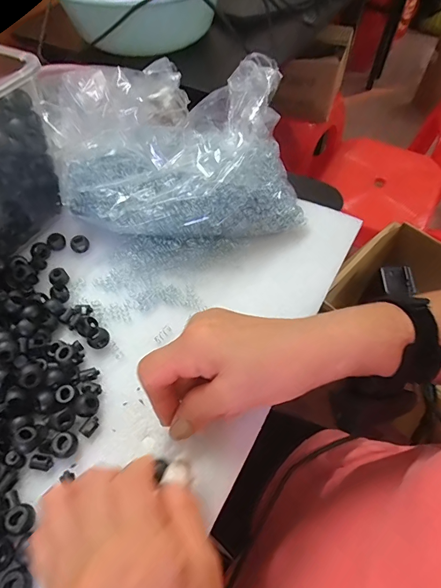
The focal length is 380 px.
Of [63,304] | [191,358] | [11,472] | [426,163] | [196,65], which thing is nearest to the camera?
[191,358]

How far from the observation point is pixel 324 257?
0.373 m

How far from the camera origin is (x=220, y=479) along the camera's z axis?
0.267 meters

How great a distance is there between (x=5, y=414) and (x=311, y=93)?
0.939 m

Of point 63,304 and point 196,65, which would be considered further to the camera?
point 196,65

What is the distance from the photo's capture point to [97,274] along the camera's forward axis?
36.0 cm

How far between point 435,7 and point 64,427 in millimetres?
2496

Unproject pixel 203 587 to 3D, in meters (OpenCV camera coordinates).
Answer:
(-0.008, 0.137, 0.177)

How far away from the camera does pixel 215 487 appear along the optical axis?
265 mm

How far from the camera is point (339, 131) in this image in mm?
1162

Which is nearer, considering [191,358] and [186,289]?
[191,358]

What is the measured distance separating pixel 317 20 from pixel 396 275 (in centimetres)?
47.6

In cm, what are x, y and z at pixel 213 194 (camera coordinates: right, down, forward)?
(-0.6, -8.9, 33.9)

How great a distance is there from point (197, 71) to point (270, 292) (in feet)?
1.754

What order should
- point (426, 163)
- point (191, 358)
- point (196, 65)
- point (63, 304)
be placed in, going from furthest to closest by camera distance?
point (426, 163), point (196, 65), point (63, 304), point (191, 358)

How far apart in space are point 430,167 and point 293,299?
2.337 feet

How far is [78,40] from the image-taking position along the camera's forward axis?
0.628 m

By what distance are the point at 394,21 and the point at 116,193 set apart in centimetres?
190.7

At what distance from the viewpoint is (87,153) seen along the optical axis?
0.351m

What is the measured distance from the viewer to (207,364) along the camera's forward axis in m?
0.230

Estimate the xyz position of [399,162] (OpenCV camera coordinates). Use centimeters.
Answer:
(41.0, -30.2, 86.6)

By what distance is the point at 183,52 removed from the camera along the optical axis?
0.688 meters

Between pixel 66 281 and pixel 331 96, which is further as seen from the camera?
pixel 331 96
